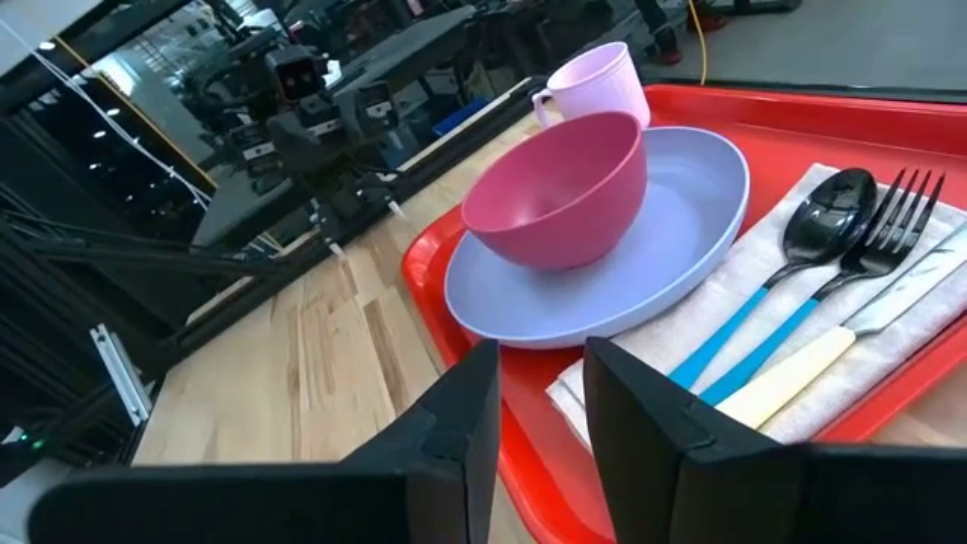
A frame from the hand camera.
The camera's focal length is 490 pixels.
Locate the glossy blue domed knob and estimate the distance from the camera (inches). glossy blue domed knob not visible
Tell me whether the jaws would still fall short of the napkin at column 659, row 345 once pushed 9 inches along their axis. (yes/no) no
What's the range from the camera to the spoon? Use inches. 11.2
